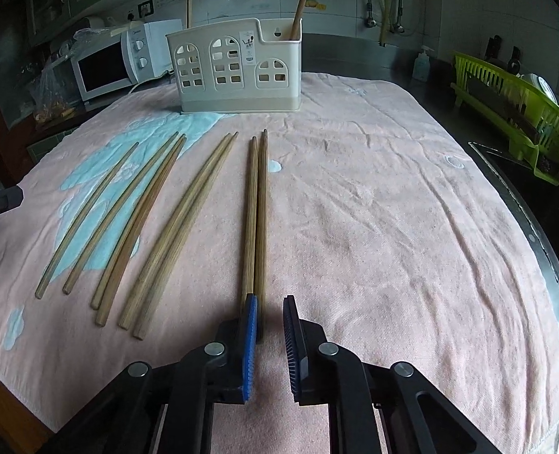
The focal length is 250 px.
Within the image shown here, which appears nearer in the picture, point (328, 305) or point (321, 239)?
point (328, 305)

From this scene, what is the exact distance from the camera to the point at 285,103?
1.055 feet

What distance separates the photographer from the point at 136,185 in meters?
0.221

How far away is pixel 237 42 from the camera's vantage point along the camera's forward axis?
0.259 metres

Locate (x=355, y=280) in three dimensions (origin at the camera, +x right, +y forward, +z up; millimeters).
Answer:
(47, 145, -33)

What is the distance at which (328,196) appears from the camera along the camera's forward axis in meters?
0.199

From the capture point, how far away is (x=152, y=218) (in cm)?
18.7

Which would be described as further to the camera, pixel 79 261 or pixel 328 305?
pixel 79 261

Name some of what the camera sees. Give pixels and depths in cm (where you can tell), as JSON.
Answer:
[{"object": "green dish rack", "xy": [518, 107]}, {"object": "pink towel", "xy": [389, 228], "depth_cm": 17.4}, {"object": "cream utensil holder", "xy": [236, 66], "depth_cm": 28.7}]

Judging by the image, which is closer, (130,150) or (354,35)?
(130,150)

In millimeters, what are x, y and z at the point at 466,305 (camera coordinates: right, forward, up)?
(127, 126, -50)

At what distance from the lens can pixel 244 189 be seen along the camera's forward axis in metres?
0.207

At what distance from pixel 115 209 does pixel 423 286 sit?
25.8 centimetres

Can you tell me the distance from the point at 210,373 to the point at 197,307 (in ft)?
0.264

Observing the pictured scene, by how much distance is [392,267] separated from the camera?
5.91 inches

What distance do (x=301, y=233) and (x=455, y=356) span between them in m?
0.132

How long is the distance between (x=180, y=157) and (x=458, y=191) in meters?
0.302

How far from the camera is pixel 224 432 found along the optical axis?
0.086m
